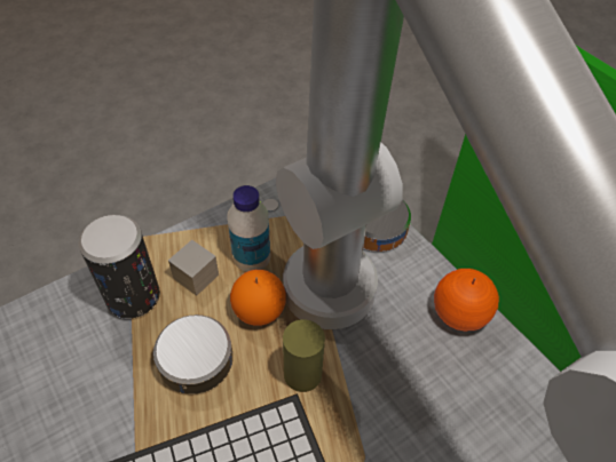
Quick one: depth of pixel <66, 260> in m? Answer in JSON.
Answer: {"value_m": 1.571}
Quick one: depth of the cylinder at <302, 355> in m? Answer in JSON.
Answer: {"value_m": 0.582}
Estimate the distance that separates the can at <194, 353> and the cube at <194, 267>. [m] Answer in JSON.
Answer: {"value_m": 0.113}
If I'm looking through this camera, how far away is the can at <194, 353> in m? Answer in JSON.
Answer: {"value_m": 0.635}
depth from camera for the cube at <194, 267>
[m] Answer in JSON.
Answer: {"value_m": 0.701}
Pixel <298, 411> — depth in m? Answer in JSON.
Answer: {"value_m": 0.619}
